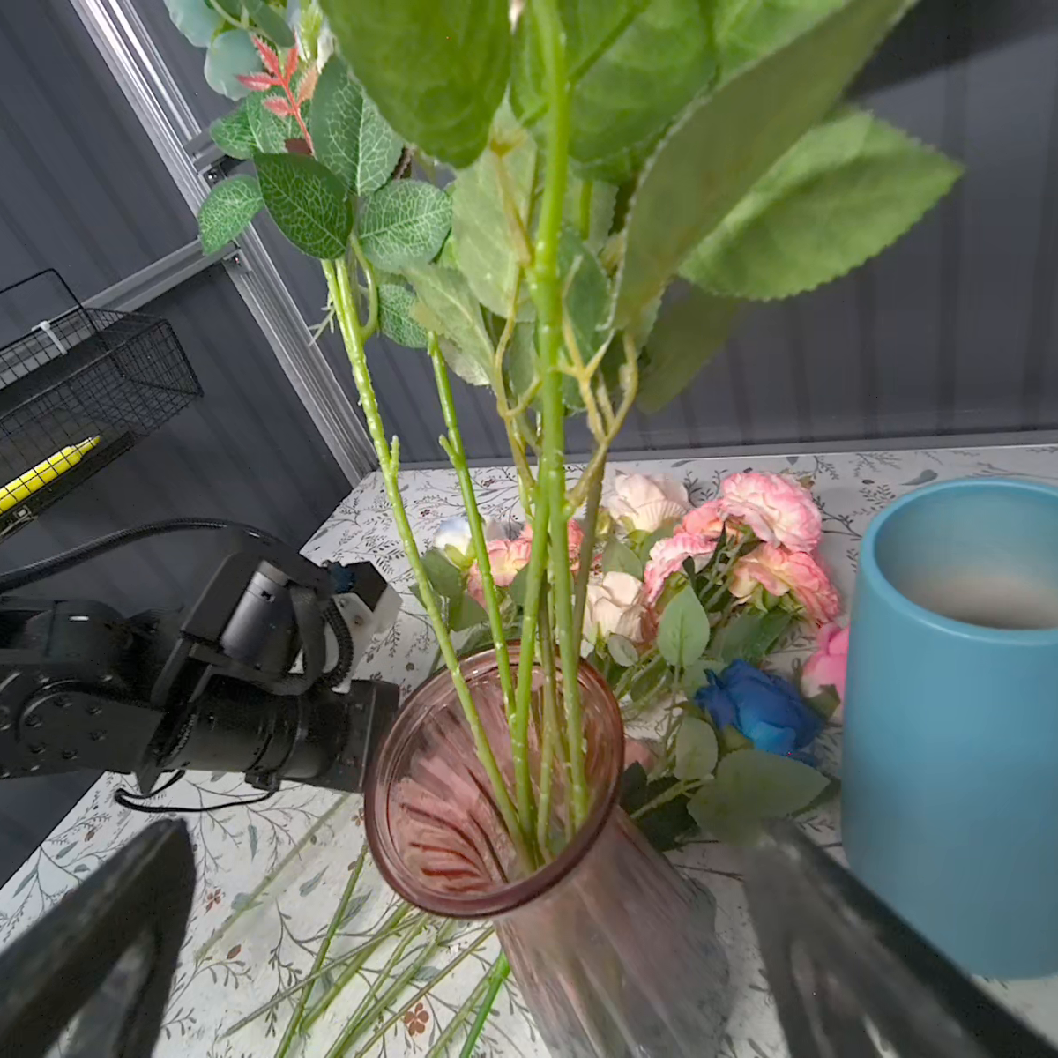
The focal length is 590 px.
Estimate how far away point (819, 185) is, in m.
0.11
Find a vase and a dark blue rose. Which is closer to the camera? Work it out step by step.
Vase: at (619, 935), depth ≈ 23.6 cm
Dark blue rose: at (756, 706), depth ≈ 35.0 cm
Depths: 23.6 < 35.0
Answer: vase
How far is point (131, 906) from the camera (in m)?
0.08
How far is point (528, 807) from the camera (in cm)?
22.3
